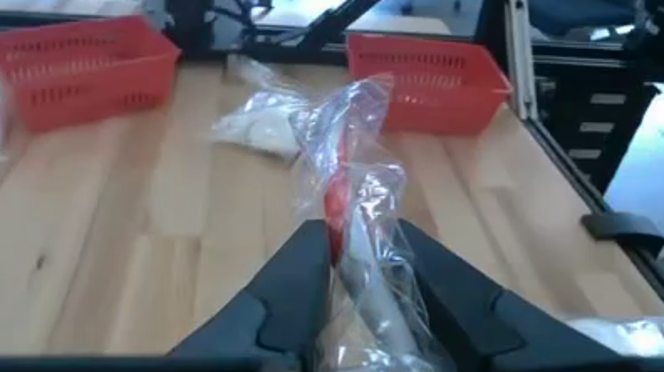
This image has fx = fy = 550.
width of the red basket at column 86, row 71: 14.8 cm
